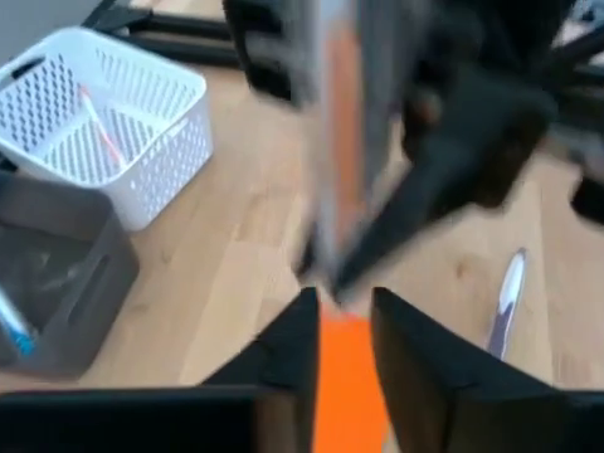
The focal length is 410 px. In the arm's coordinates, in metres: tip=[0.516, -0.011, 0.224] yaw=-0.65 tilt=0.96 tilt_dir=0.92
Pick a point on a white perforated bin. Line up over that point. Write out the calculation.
White perforated bin: at (25, 111)
Spot straight below the gripper: (318, 434)
Gap right in the image ≈ -0.295 m
Gap up in the image ≈ 0.287 m
Image right, in the arm's axes = (cos(yaw), sin(yaw)) = (cos(-0.65), sin(-0.65)) = (0.796, -0.605)
Image up, in the arm's axes = (-sin(yaw), cos(yaw)) = (0.605, 0.796)
Move = gap right × image right + gap up × image up = -0.295 × (0.796, -0.605) + 0.287 × (0.605, 0.796) = (-0.061, 0.407) m
Goal = tip + move = (0.516, -0.011) + (-0.061, 0.407) = (0.455, 0.396) m
Length of the move = √((-0.061)² + 0.407²) = 0.412 m
Lined up to begin with (within 0.02 m)? 0.412 ≥ 0.02, so no
